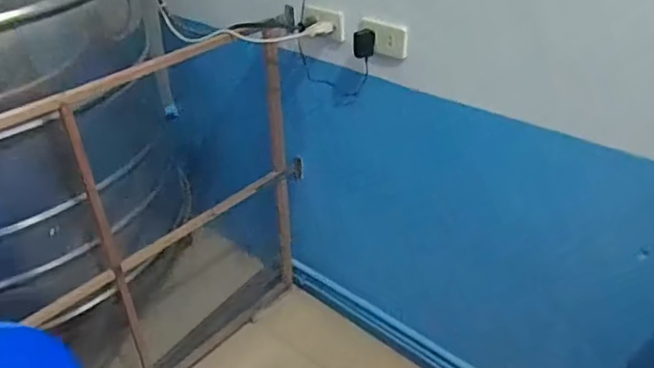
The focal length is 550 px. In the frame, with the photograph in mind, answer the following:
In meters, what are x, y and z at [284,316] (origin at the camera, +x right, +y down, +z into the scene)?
(-0.131, 0.410, 1.695)

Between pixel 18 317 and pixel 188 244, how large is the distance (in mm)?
643

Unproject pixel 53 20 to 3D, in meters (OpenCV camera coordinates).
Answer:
(-0.551, -0.329, 1.105)

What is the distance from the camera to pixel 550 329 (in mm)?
1300

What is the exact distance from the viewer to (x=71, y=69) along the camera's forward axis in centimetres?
118.7

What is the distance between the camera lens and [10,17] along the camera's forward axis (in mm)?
1066

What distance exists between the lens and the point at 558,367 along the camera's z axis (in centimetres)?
130.2

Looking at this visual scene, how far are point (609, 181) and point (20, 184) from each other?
124.3 centimetres

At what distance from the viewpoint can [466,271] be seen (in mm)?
1447

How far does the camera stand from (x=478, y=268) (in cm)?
141.9

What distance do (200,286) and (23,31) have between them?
3.137 ft

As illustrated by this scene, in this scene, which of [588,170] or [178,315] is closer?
[588,170]

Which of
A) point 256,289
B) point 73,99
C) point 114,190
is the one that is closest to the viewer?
point 73,99

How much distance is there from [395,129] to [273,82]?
0.335 metres

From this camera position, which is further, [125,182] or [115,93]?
[125,182]

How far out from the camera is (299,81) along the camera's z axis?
1.388m

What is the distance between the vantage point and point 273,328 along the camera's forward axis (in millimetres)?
1675

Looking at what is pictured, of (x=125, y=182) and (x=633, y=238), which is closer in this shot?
(x=633, y=238)

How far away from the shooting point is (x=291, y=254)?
5.704 ft

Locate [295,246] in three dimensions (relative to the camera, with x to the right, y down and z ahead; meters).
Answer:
(-0.097, 0.196, 1.720)

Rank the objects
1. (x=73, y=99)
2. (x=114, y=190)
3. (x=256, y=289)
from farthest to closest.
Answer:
1. (x=256, y=289)
2. (x=114, y=190)
3. (x=73, y=99)

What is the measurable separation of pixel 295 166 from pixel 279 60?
0.325 m

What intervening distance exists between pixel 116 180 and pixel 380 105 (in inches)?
25.03
